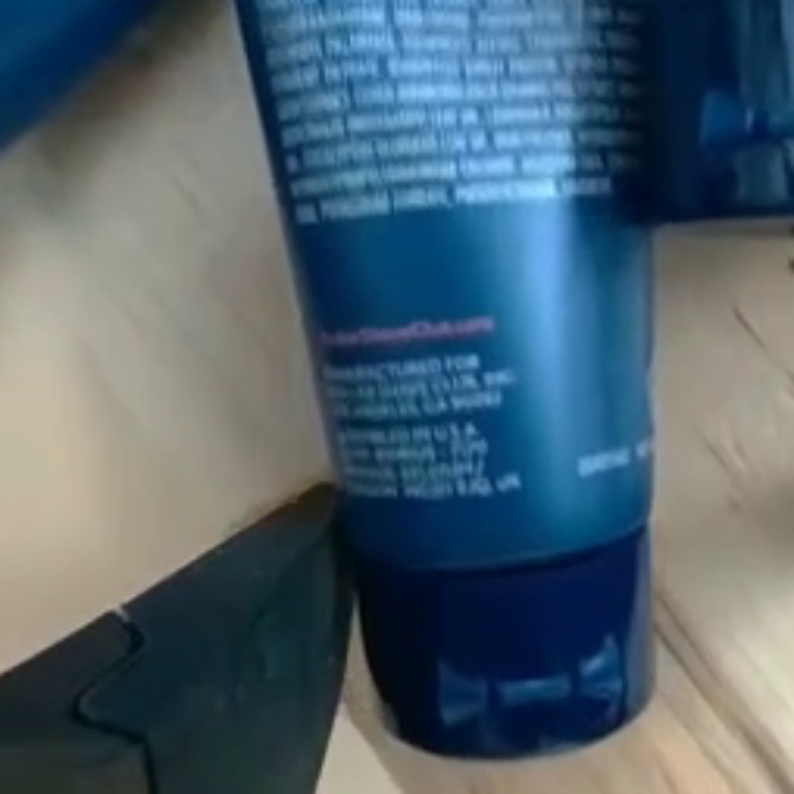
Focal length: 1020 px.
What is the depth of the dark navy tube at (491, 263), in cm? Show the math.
Actual size ≈ 3.0 cm
Edge pixels: (295, 269), (648, 259)
Size in the image = √((648 − 295)² + (269 − 259)²) = 353 px
Depth = focal length × actual size / size in the image = 1020 × 3.0 / 353 = 8.7 cm
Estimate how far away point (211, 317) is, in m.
0.11
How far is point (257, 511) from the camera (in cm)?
11.3
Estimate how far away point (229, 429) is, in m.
0.11
